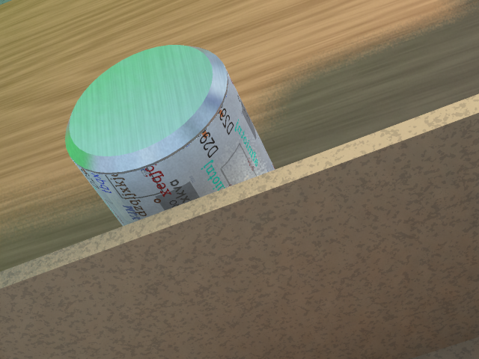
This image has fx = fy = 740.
The camera is separated from pixel 316,141 by 16 inches.
The range from the camera to pixel 207,332 is 10 inches.
The depth of pixel 64,261 is 9 inches.
Of pixel 182,60 and pixel 7,284, the one nearer the lens is pixel 7,284.
In camera coordinates, pixel 435,176 has a depth of 9 inches.
